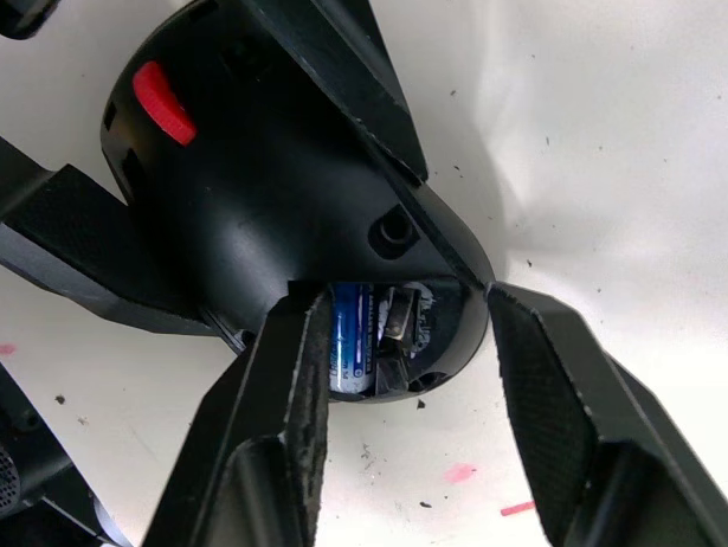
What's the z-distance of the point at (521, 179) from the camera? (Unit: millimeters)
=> It's 107 millimeters away.
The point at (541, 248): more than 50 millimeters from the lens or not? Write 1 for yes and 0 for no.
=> 1
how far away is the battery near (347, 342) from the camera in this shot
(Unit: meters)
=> It's 0.103 meters away.
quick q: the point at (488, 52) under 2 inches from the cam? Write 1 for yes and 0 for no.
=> 0
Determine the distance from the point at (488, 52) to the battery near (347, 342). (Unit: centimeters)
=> About 7.1 centimeters apart.
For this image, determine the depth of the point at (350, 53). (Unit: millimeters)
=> It's 75 millimeters away.
